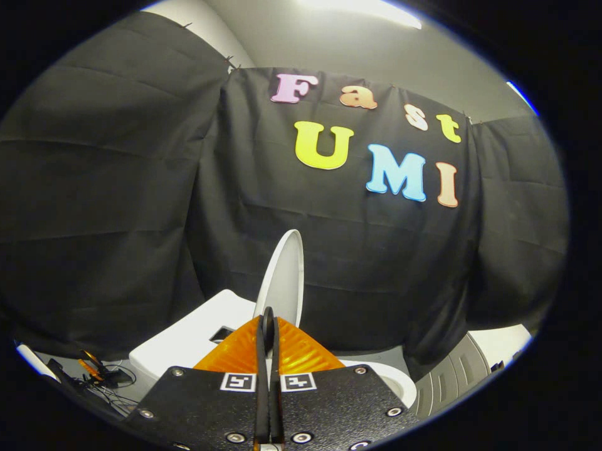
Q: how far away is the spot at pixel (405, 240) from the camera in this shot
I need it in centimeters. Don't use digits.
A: one hundred centimetres
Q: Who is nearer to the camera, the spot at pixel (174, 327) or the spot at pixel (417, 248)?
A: the spot at pixel (174, 327)
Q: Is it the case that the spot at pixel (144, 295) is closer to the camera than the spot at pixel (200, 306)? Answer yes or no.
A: no
